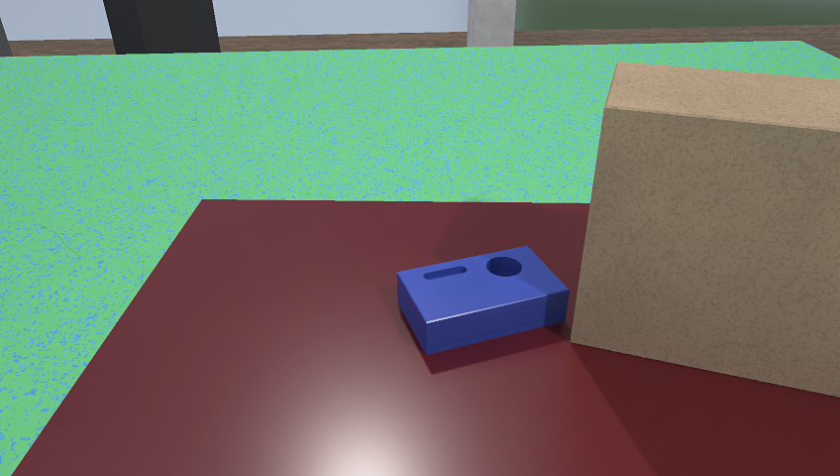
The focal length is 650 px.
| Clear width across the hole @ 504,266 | 1.9 centimetres |
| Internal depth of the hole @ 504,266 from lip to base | 0.9 centimetres |
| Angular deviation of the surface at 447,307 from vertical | 90° |
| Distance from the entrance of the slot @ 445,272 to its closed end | 0.4 centimetres |
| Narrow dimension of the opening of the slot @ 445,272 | 0.6 centimetres |
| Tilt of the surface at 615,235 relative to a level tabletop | 90° |
